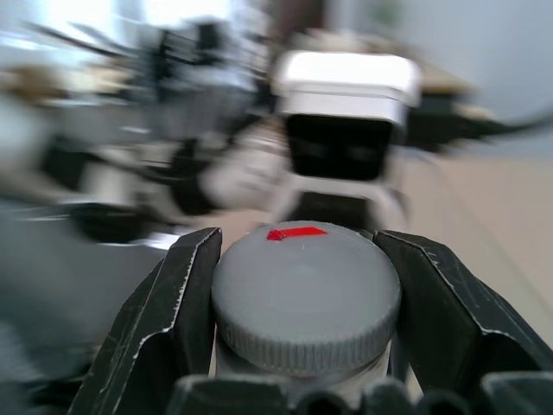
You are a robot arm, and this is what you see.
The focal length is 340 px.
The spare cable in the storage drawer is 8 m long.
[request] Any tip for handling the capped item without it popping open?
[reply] Grip the sides gently, keep it upright.
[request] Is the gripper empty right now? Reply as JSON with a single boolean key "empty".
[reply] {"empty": false}
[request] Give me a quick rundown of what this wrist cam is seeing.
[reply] Black gripper fingers are closed around something with a round grey ridged cap that has a red mark on top. Behind it, out of focus, is white and black equipment that looks like robot hardware, next to a light tan surface. The rest of the background is too blurry to make out in detail.
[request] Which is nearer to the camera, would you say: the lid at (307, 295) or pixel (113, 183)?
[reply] lid at (307, 295)
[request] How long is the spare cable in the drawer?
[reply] The spare cable is 8 m long.
